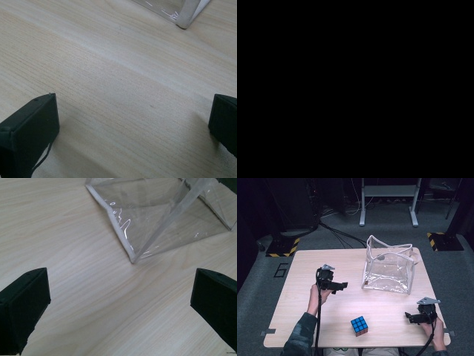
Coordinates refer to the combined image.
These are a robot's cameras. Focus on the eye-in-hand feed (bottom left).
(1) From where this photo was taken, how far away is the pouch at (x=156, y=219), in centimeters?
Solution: roughly 32 cm
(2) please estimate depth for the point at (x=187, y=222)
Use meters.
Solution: roughly 0.34 m
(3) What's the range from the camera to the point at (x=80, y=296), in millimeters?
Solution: roughly 216 mm
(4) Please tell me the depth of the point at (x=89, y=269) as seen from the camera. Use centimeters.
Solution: roughly 24 cm
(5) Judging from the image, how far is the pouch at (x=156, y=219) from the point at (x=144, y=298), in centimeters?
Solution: roughly 17 cm
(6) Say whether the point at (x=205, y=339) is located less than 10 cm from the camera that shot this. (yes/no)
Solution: no
